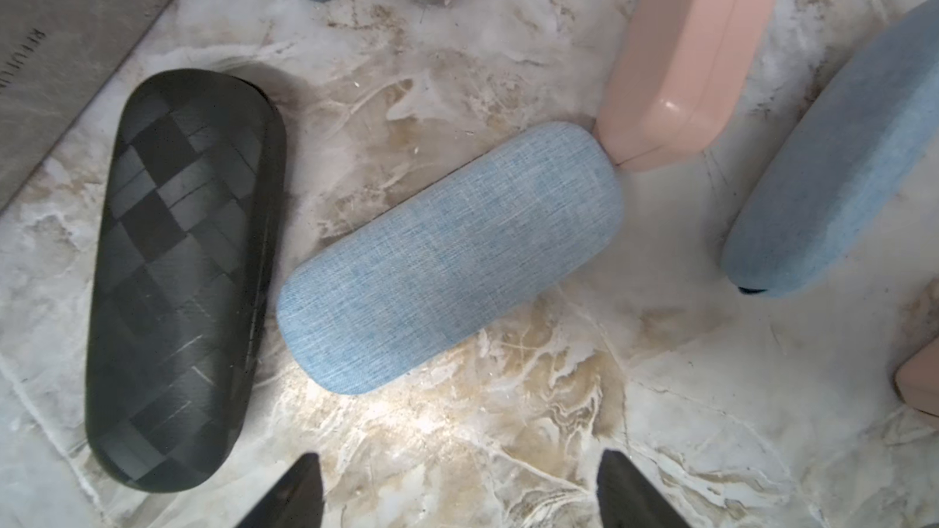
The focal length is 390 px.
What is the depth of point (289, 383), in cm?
19.2
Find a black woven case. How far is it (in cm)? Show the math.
Position in the image: (185, 278)
Opposite edges: (150, 492), (215, 72)
Apparent size = sqrt((215 - 150)^2 + (492 - 72)^2) = 425 px
True size ≈ 15.9 cm
Depth = focal length * true size / apparent size = 390 * 15.9 / 425 = 14.6 cm
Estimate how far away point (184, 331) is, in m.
0.15
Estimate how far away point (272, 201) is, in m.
0.17
